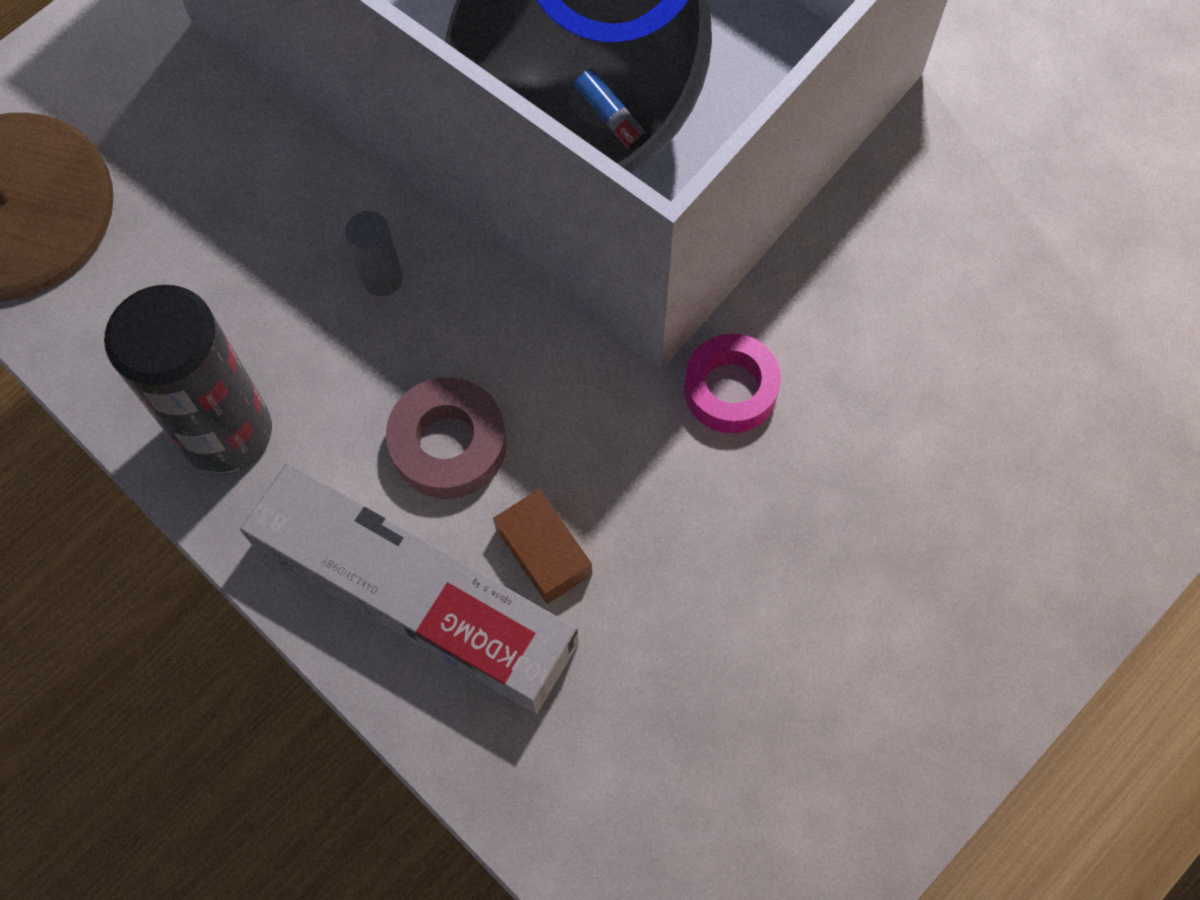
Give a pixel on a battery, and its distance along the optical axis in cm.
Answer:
(610, 108), 82.8 cm

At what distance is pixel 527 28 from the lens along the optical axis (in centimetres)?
86.9

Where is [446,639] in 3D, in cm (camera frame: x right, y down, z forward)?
(-7.8, 9.6, 73.6)

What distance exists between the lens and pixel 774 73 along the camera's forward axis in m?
0.90

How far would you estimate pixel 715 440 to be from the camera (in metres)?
0.81

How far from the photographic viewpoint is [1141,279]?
0.85 m

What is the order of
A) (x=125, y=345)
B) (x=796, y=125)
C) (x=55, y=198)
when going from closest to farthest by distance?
1. (x=125, y=345)
2. (x=796, y=125)
3. (x=55, y=198)

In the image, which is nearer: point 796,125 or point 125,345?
point 125,345

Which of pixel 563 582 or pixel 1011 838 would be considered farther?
pixel 563 582

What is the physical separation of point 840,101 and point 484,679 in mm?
361

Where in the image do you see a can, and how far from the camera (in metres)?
[188, 377], 0.690 metres

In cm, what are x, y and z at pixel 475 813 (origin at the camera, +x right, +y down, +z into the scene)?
(-6.4, 18.6, 74.1)

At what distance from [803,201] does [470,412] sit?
235 mm

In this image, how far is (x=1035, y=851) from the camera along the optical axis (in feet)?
1.78

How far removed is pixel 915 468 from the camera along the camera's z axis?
0.81 metres

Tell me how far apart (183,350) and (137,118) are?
0.888 ft

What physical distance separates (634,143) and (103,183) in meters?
0.32

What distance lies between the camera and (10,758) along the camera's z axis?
1487mm

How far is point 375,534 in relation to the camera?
0.76 metres
